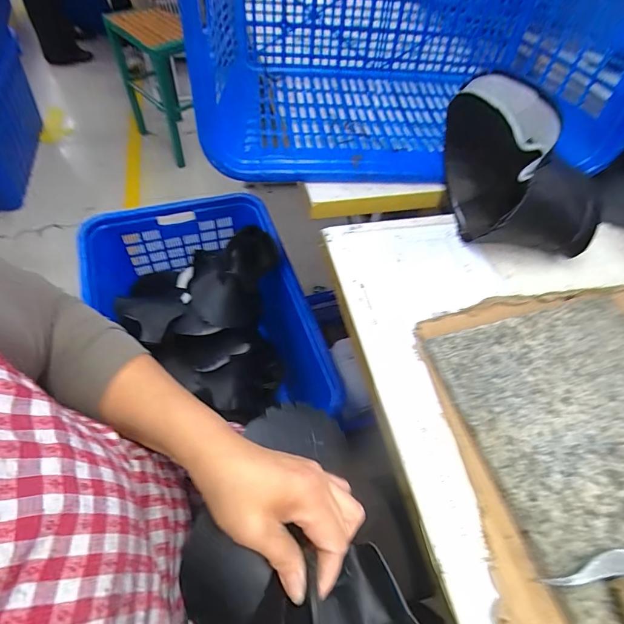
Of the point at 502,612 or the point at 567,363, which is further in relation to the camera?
the point at 567,363

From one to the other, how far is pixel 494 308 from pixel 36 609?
54.5 cm

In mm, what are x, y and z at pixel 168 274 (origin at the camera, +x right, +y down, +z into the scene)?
(-478, -126, 1255)

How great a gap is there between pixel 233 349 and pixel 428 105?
0.73m

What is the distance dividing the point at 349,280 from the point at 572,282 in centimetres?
35.1

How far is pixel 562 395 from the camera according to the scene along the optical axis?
44.8 centimetres

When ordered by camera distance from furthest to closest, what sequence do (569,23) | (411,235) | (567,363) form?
(569,23), (411,235), (567,363)

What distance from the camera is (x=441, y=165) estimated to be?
68.0 cm

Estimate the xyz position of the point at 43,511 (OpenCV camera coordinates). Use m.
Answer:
(-0.122, 0.091, 0.172)

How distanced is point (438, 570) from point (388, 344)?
245 mm

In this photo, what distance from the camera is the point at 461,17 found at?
84.3cm

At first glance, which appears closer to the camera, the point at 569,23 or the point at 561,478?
the point at 561,478

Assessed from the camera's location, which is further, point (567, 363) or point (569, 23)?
point (569, 23)

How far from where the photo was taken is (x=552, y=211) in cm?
51.4

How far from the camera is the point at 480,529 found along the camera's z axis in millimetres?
379

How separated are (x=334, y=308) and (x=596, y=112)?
76.4 centimetres

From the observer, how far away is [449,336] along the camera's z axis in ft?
1.57

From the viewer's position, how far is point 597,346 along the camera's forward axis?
493 millimetres

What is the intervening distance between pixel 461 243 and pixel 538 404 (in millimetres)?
278

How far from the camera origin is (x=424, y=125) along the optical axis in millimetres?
790

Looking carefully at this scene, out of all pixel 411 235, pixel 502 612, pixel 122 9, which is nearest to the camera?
pixel 502 612

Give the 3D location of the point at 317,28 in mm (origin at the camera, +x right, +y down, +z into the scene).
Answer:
(11, -627, 836)

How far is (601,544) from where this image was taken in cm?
36.3
